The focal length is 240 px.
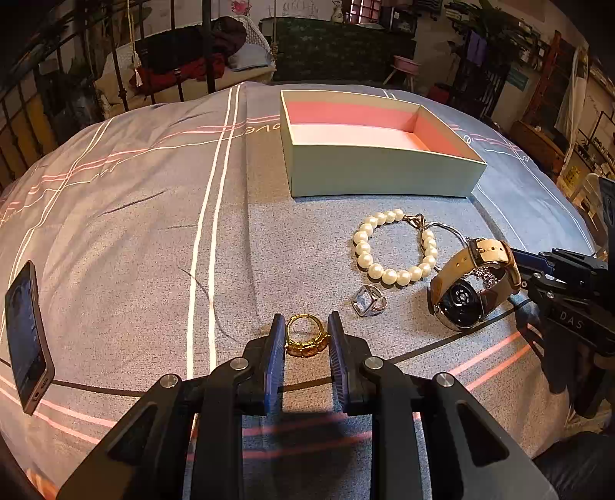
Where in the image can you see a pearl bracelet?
(392, 246)

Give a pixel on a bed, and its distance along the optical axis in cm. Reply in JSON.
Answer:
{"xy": [154, 239], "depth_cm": 16.2}

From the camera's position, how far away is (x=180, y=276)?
14.4 centimetres

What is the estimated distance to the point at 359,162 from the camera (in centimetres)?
16.7

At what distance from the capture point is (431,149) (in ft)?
0.860

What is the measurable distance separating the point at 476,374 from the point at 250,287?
15.3cm

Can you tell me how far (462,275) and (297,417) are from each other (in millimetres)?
111

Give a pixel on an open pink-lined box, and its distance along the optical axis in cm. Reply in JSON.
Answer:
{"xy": [384, 181], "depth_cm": 18.6}

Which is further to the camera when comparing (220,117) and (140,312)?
(220,117)

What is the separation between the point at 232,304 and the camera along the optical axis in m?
0.135

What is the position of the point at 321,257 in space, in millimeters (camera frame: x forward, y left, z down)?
(156, -9, -1)

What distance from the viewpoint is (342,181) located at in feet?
0.595

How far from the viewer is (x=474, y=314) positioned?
12.5cm

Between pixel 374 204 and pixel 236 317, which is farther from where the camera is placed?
pixel 374 204

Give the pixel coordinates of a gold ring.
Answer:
[306, 339]

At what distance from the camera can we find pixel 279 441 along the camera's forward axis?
3.45 inches

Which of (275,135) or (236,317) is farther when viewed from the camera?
(275,135)

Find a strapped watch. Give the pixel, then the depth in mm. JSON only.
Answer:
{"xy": [473, 285], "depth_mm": 148}

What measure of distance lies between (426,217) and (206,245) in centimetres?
18.2

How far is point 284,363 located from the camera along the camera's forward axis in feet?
0.375

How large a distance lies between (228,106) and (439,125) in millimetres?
325

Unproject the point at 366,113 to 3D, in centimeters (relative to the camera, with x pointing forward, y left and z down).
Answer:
(26.6, -7.9, -19.5)
